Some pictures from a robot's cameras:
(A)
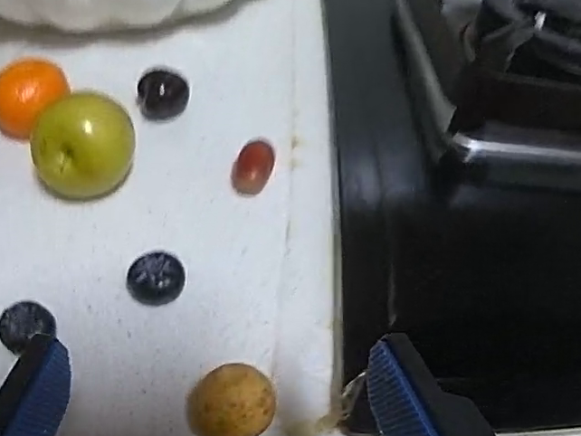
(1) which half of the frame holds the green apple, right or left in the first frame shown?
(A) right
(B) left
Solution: B
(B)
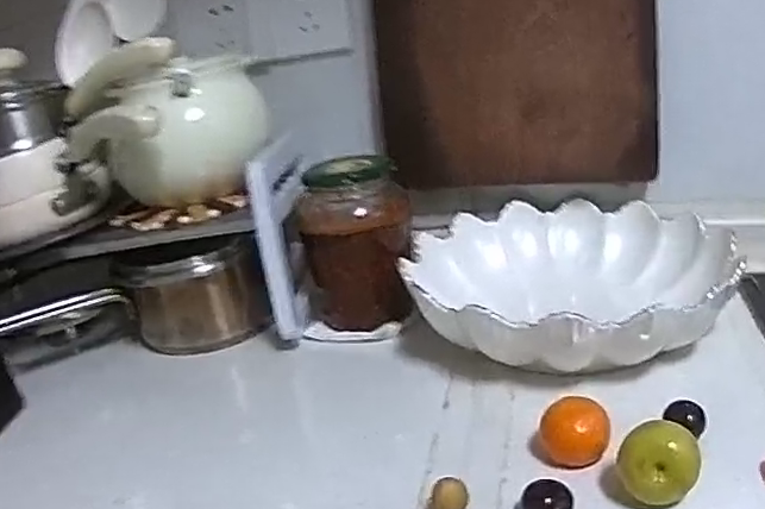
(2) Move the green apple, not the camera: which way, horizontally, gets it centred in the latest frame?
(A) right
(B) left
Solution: B
